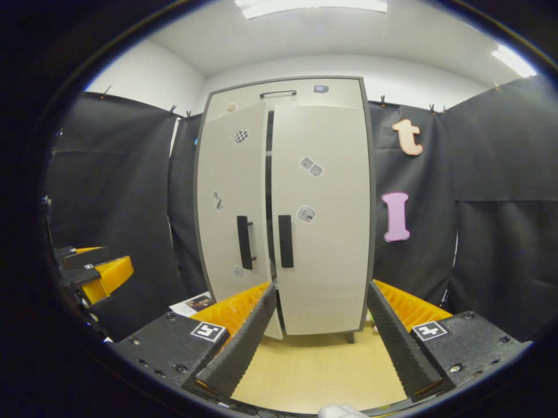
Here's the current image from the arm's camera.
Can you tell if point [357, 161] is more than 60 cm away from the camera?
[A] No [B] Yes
[A]
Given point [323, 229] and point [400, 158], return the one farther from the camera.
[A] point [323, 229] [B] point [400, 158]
[B]
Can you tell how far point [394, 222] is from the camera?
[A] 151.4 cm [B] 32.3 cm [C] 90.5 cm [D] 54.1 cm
[C]
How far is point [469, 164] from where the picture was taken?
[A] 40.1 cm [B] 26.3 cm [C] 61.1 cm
[C]
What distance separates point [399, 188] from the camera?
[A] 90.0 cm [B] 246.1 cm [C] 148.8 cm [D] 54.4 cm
[A]
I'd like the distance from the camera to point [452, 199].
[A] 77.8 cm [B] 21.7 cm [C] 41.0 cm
[A]
